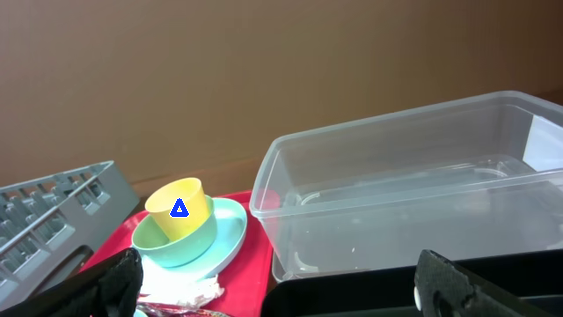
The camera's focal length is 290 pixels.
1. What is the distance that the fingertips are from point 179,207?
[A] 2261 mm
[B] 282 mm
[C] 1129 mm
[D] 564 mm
B
